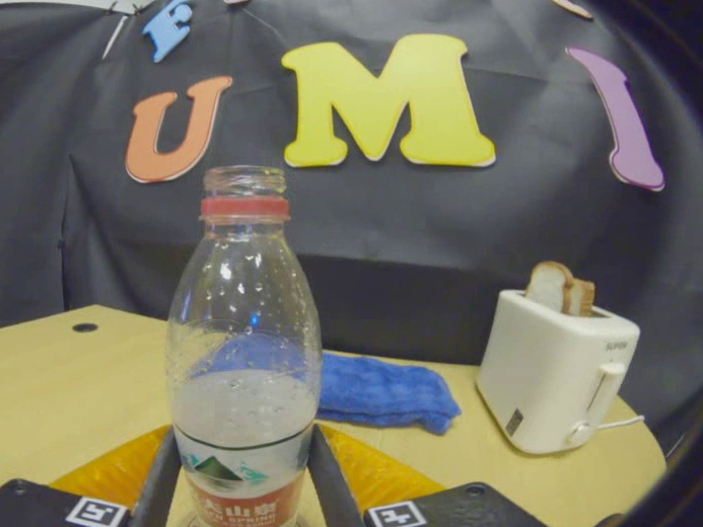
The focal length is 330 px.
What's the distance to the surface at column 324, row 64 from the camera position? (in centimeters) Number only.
51.9

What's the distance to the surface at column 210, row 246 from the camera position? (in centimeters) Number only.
9.9

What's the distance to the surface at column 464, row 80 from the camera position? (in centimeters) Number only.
44.7

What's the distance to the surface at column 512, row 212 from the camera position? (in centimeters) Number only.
43.4

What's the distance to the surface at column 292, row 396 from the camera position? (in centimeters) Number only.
9.9

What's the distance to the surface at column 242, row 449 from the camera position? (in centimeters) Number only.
8.8

